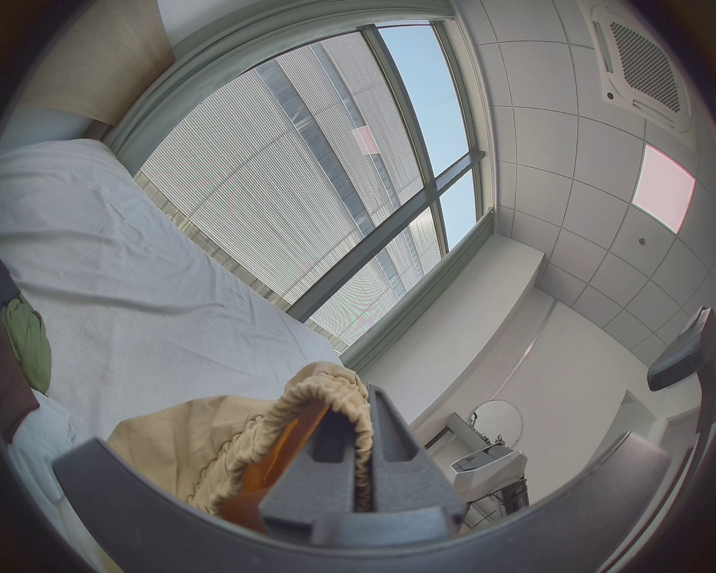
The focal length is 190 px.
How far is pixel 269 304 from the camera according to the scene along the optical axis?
3.623ft

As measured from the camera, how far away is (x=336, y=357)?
4.612 feet

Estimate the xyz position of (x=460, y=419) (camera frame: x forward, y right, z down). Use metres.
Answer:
(1.675, 1.103, 1.425)

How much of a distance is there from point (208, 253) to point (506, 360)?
10.689ft

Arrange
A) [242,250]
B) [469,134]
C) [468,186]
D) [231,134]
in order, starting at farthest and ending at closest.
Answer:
[468,186] → [469,134] → [242,250] → [231,134]

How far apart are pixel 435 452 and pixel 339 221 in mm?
2755

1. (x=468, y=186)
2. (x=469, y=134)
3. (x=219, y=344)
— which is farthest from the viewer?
(x=468, y=186)

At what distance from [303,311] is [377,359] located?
1.141 meters

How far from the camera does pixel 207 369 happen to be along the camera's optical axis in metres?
0.370

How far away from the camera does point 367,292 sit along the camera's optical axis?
1818mm

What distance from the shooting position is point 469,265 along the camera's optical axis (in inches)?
90.05

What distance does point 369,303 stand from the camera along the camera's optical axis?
1.896m

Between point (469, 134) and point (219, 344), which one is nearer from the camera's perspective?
point (219, 344)

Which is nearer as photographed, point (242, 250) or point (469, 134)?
point (242, 250)

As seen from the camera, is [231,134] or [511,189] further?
[511,189]

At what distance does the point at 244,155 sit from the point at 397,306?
176.2 centimetres

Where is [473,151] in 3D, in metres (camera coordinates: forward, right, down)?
(1.727, 1.325, -1.557)

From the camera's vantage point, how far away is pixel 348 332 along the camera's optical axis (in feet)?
6.317

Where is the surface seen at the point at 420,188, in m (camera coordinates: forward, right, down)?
(1.648, 0.590, -0.920)

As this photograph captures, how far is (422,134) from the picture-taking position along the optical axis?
1.274 meters

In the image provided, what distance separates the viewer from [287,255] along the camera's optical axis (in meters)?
1.260

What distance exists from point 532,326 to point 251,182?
3.448 metres

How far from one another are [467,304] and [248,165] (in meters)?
2.370
